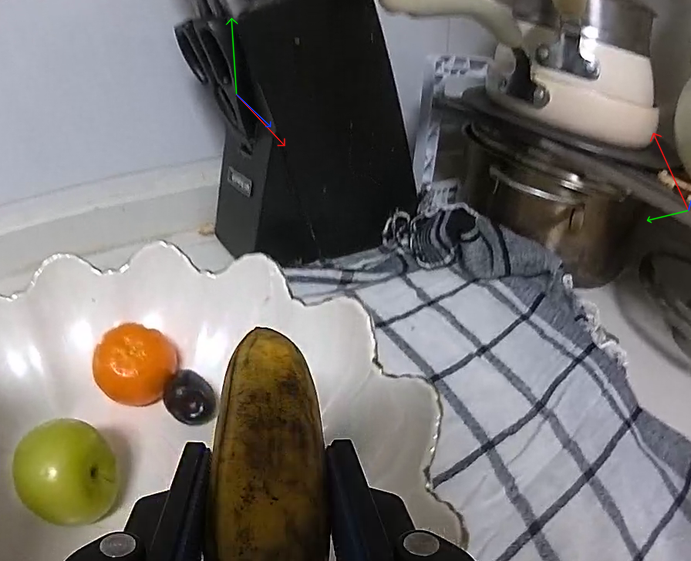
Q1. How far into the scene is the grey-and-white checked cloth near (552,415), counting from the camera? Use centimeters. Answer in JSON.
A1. {"result_cm": 26.9}

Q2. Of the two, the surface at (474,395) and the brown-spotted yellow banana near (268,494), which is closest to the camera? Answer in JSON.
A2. {"result": "brown-spotted yellow banana near (268,494)"}

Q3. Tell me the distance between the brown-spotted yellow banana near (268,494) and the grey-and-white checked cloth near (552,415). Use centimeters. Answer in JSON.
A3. {"result_cm": 23.2}

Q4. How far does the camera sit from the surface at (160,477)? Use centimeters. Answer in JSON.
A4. {"result_cm": 20.5}

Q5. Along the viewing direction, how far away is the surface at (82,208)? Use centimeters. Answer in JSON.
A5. {"result_cm": 36.5}

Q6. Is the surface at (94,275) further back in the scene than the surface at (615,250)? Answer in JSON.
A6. {"result": false}

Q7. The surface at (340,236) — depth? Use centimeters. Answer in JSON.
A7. {"result_cm": 39.0}

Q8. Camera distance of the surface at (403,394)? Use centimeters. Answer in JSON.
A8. {"result_cm": 19.1}

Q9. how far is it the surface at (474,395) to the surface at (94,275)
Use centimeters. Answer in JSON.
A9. {"result_cm": 24.2}

